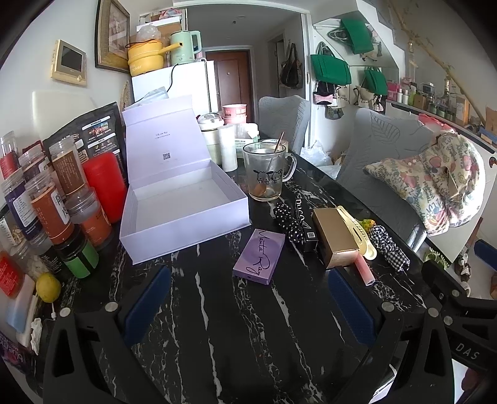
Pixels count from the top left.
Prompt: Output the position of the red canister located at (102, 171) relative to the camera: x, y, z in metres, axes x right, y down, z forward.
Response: (-0.304, -0.081, 0.310)

